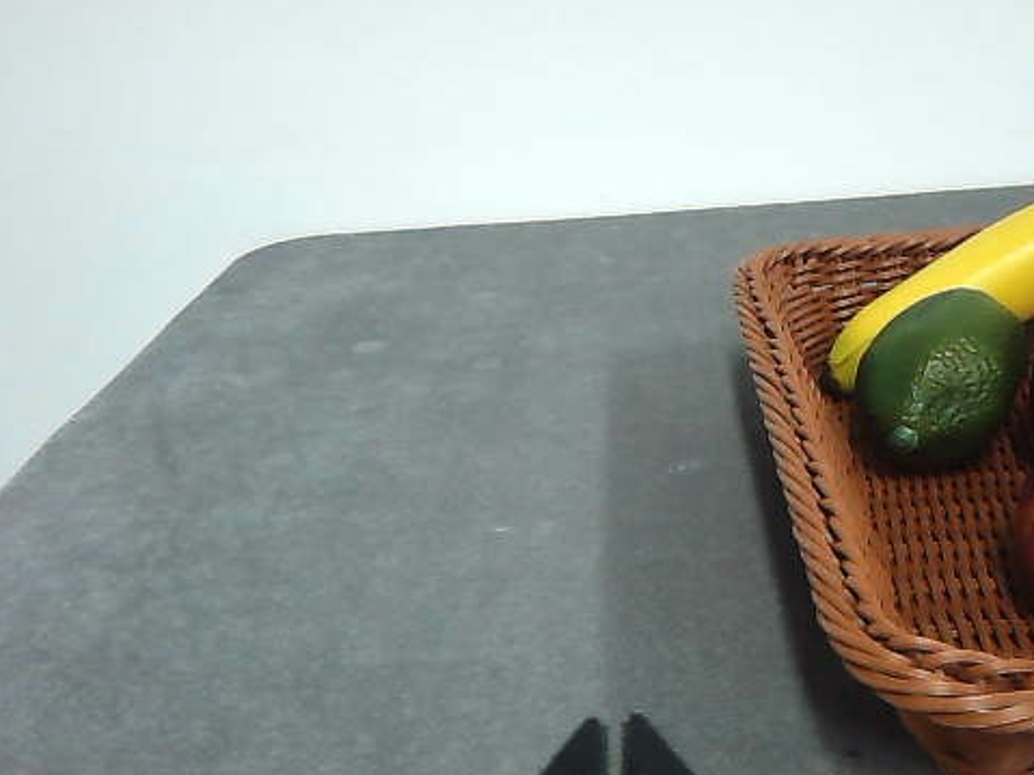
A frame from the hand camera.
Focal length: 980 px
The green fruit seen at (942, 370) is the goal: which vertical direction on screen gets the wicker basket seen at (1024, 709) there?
up
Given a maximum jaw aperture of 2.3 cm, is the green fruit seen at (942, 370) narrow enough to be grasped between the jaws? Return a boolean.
False
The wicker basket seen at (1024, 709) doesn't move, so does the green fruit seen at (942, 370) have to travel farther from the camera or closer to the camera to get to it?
closer
